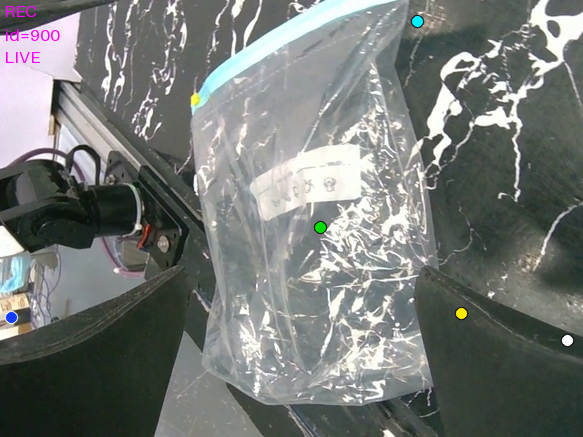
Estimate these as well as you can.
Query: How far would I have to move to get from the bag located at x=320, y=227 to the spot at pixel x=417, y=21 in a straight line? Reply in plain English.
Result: roughly 15.6 cm
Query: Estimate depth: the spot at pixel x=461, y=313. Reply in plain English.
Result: Close to 10.3 cm.
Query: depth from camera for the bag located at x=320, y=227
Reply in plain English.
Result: The depth is 31.0 cm.
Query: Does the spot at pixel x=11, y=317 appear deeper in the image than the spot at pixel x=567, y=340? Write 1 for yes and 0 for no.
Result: 1
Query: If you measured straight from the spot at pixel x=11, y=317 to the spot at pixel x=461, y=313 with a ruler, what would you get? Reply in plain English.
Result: My estimate is 102.3 cm.
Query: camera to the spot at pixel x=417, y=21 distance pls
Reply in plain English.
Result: Approximately 24.3 cm.
